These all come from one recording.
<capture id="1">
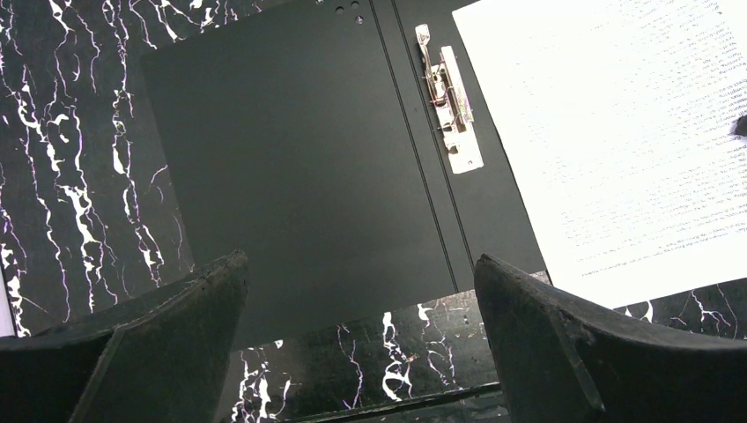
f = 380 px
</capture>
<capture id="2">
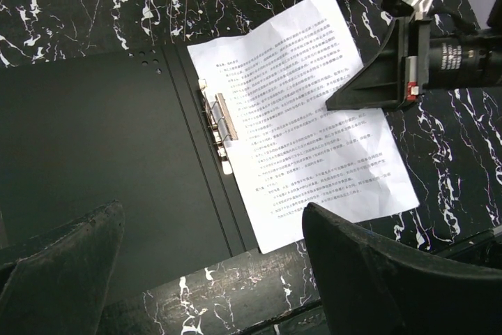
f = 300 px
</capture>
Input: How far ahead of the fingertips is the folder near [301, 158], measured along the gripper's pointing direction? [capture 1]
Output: approximately 7.4 in
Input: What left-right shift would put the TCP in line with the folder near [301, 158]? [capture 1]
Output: left 2.3 in
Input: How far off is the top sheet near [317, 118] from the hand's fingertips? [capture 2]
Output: approximately 11.4 in
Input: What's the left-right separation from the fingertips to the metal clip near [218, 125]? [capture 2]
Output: right 0.2 in
